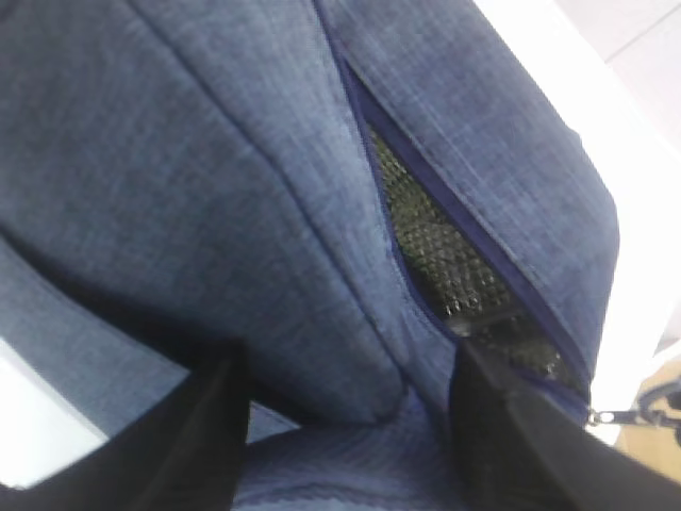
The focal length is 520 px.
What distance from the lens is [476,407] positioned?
99 millimetres

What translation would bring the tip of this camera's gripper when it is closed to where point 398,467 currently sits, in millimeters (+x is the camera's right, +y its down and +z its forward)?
(9, 12, -12)

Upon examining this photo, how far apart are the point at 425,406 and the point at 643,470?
0.171 feet

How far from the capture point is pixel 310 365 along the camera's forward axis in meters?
0.109

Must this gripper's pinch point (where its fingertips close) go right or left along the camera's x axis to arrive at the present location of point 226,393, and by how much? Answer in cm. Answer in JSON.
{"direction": "left", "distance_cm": 2.4}

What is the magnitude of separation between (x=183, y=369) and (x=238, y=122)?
6.5 cm

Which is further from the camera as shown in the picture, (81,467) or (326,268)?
(326,268)

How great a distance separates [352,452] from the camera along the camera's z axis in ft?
0.359

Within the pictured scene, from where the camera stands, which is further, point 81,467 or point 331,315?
point 331,315

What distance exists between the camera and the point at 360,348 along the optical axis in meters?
0.106

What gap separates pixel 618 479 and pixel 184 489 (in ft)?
0.192

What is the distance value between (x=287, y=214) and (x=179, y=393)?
3.6cm

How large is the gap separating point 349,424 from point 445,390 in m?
0.024

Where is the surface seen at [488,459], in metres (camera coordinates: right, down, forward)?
(0.026, 0.039, 0.093)

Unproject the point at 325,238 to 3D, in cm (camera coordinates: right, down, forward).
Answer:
(-0.3, 0.0, 9.8)

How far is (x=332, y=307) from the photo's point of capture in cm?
10.1

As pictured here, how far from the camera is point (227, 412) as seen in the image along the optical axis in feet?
0.323

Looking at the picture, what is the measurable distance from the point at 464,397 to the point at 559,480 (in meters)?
0.039

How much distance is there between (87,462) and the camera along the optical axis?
73 millimetres

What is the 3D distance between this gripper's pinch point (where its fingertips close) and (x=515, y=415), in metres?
0.044

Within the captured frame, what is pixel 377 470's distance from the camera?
107 millimetres

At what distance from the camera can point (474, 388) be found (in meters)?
0.100

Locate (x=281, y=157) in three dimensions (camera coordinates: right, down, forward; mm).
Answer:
(-10, -14, 92)
